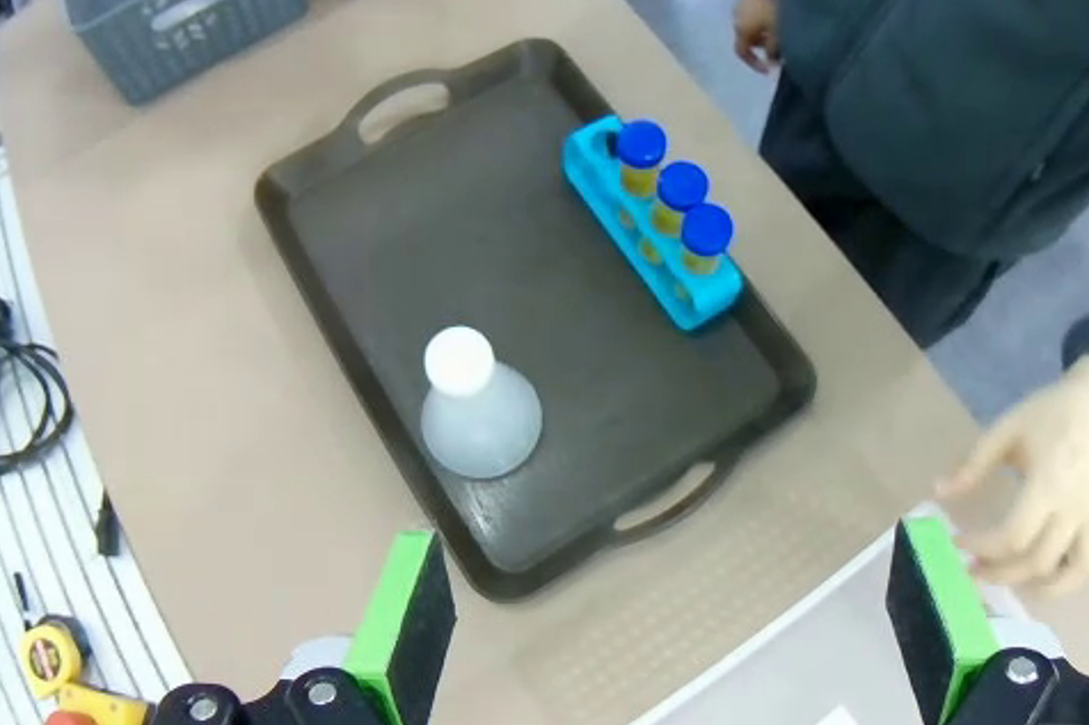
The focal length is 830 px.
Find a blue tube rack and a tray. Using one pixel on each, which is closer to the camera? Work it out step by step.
Blue tube rack: pixel (694, 298), depth ~ 57.7 cm
Tray: pixel (419, 218), depth ~ 63.6 cm
Compare the depths: 57.7 < 63.6
Answer: blue tube rack
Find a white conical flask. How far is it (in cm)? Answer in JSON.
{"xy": [481, 408], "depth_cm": 48.6}
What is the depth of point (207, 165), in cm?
63.9
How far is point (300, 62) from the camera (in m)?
0.689
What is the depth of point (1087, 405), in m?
0.452
